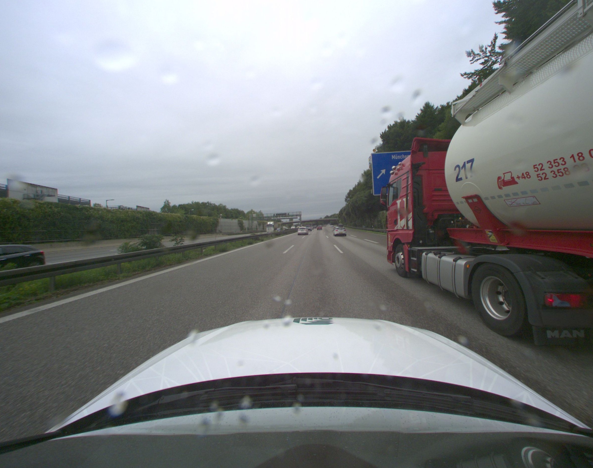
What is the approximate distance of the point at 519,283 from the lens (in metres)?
2.94

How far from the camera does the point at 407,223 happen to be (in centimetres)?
638

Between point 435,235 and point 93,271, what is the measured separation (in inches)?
388

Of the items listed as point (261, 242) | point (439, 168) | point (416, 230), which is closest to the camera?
point (439, 168)

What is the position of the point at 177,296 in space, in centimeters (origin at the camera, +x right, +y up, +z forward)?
(-267, -138, 567)

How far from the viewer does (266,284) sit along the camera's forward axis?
6577 millimetres

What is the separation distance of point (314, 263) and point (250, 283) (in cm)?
386

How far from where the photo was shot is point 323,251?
14.7m

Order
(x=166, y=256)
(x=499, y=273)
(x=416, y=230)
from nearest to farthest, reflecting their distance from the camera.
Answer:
(x=499, y=273)
(x=416, y=230)
(x=166, y=256)

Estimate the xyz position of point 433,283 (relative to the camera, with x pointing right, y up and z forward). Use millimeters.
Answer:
(3270, -1156, 5595)

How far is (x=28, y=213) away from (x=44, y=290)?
25.9 m

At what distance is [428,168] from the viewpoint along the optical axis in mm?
5254

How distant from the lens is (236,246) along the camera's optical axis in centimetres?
1933

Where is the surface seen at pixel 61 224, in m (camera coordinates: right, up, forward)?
(-25.04, 1.00, 27.27)

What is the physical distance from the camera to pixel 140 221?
38.4 m

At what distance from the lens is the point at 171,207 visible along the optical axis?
78.3 m

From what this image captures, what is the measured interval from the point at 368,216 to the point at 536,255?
57811 millimetres

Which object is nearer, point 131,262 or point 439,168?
point 439,168

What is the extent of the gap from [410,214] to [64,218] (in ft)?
117

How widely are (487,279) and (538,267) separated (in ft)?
2.75

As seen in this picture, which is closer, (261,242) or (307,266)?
(307,266)

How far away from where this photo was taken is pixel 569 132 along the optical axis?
220cm
